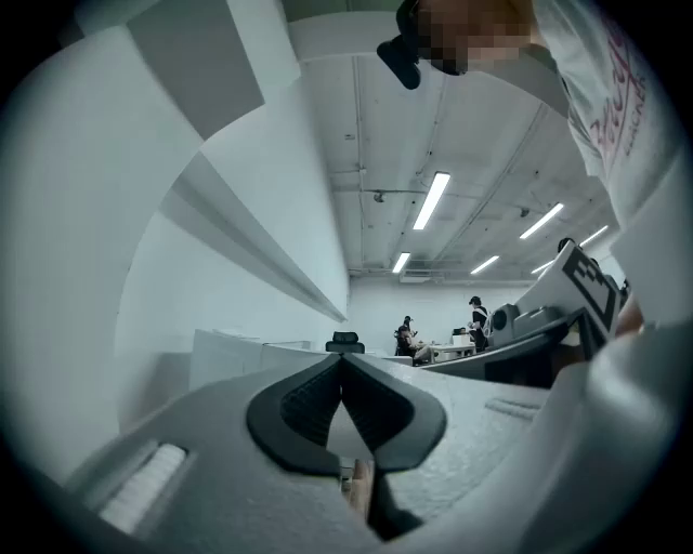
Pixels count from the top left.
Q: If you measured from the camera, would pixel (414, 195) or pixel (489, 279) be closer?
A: pixel (414, 195)
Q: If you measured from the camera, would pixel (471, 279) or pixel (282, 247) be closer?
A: pixel (282, 247)
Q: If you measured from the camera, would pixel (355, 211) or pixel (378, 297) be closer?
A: pixel (355, 211)
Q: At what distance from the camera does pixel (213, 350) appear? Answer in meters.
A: 0.4 m
